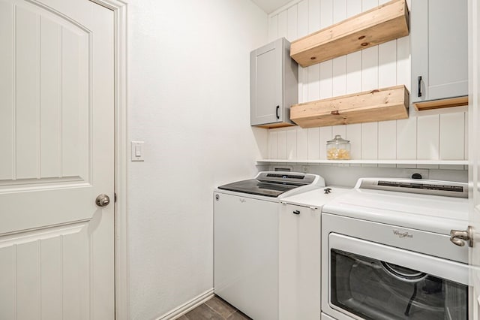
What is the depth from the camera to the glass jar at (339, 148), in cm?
188.8
